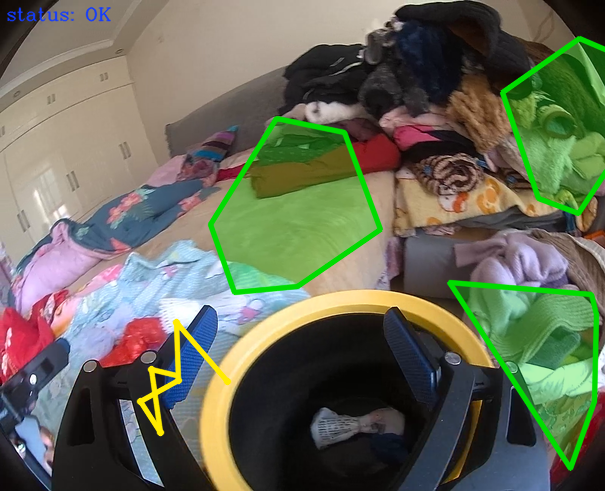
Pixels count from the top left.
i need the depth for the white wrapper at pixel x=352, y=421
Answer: 29.4 centimeters.
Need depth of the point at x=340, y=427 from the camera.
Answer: 28.8 centimeters.
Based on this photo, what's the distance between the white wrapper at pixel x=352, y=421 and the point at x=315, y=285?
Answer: 24.7 centimeters.
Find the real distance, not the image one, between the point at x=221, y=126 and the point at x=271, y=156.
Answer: 112.2 centimeters.
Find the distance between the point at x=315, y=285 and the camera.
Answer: 38.7 centimeters.
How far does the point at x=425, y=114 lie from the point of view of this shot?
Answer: 52.5 centimeters.
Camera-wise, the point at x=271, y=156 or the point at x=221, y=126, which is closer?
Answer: The point at x=271, y=156.
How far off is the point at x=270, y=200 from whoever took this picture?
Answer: 74.4 centimeters.
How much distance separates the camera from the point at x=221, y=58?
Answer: 139.3 centimeters.
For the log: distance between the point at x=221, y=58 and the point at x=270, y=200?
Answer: 170.3 centimeters.
